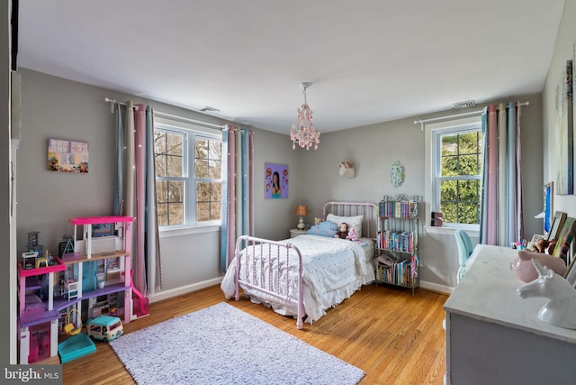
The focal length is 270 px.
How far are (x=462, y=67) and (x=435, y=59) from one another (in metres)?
0.32

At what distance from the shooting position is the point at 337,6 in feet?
5.06

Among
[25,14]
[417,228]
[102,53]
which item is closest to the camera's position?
[25,14]

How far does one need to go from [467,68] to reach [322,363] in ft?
8.96

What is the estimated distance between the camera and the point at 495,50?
2006 mm

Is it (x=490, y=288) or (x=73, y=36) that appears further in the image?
(x=73, y=36)

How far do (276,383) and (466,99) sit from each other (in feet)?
11.3

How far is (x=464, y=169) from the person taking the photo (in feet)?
11.4

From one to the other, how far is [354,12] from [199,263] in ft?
10.9

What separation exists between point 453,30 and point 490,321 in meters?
1.75

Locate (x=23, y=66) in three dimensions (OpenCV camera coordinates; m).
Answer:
(-2.29, -1.09, 2.31)

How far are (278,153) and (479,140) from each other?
9.64ft

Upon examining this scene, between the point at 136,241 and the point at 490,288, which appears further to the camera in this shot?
the point at 136,241

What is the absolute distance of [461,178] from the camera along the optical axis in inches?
137

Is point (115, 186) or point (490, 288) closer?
point (490, 288)

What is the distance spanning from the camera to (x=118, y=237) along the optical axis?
2.78 metres

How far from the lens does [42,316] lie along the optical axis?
207 cm

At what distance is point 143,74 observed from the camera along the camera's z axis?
8.04 feet

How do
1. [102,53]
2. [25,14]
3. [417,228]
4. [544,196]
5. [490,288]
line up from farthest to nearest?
[417,228] > [544,196] > [102,53] > [25,14] > [490,288]

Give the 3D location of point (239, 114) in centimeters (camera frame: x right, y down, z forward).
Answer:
(-67, -108, 372)

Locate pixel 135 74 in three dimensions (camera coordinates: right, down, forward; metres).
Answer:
(-1.40, -1.08, 2.45)

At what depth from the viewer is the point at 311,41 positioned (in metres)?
1.89

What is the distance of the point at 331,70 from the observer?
2352 millimetres
